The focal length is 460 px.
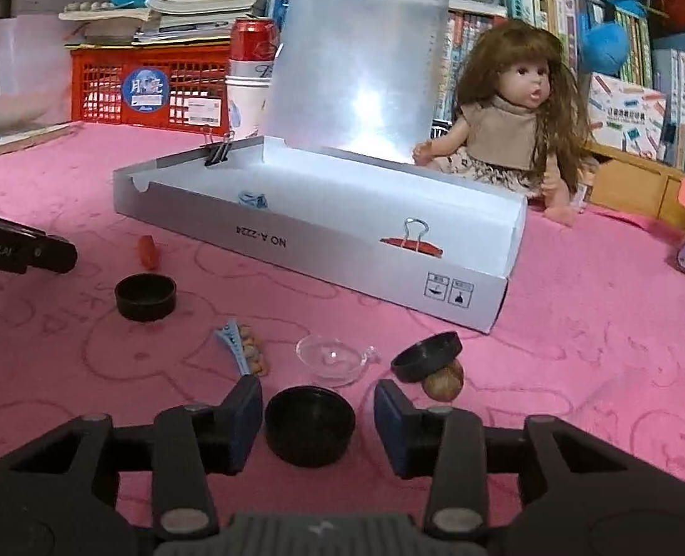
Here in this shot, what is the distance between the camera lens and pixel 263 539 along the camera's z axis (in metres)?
0.052

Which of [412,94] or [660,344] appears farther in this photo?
[412,94]

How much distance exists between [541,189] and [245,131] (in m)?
0.398

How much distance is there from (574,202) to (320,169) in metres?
0.325

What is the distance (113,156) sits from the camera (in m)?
0.516

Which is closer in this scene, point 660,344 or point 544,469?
point 544,469

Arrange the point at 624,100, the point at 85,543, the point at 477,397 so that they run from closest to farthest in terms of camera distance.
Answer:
the point at 85,543, the point at 477,397, the point at 624,100

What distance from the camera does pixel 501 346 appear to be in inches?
9.86

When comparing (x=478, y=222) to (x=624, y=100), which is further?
(x=624, y=100)

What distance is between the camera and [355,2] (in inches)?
22.61

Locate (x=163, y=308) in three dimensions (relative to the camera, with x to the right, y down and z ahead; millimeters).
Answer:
(-92, 16, 227)

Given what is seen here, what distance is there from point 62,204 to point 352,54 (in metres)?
0.422

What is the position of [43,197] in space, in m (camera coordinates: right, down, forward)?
(-0.277, -0.074, 0.366)

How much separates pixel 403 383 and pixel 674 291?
32.7cm

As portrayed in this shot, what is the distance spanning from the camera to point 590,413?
0.666ft

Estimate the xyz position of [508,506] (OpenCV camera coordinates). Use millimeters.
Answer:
(60, 82, 145)

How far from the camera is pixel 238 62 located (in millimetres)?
566

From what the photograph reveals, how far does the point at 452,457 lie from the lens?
0.075m

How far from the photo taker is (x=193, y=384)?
19.1cm

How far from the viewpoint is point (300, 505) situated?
145 millimetres

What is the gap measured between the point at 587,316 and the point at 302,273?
0.200 metres

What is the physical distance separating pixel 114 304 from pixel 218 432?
17.5cm

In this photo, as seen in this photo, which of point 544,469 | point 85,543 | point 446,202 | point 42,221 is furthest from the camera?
point 446,202
